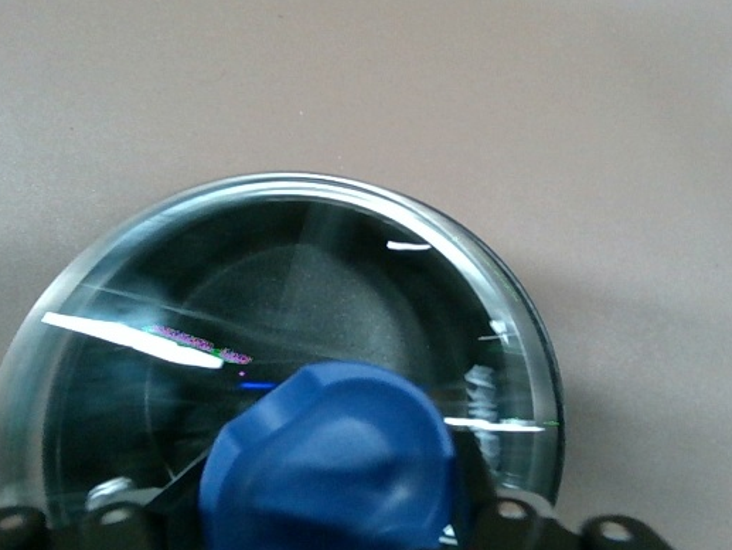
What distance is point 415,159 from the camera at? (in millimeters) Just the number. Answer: 276
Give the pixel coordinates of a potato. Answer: Potato not visible.
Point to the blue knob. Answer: 330,469
